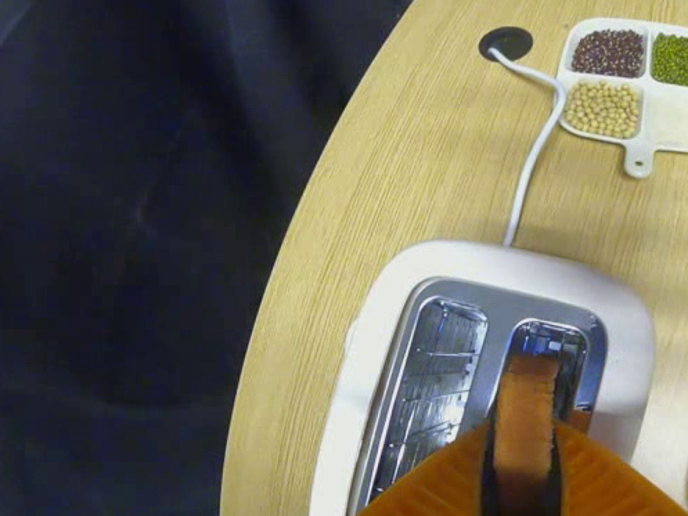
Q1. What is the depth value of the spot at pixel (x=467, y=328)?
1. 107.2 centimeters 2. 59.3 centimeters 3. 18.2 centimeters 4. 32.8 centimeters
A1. 3. 18.2 centimeters

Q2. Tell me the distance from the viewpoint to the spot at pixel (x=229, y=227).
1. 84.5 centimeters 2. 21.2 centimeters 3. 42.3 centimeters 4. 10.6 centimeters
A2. 1. 84.5 centimeters

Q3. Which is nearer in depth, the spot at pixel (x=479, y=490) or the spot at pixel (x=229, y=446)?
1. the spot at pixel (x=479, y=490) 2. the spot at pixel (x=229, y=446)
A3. 1. the spot at pixel (x=479, y=490)

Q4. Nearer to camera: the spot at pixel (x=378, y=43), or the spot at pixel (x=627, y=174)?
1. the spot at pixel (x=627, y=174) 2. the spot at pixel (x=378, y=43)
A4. 1. the spot at pixel (x=627, y=174)

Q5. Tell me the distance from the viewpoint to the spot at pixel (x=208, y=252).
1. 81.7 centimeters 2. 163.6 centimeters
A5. 1. 81.7 centimeters

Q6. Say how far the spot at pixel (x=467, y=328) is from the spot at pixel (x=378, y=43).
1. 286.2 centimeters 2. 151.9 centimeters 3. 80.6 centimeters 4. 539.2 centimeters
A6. 3. 80.6 centimeters

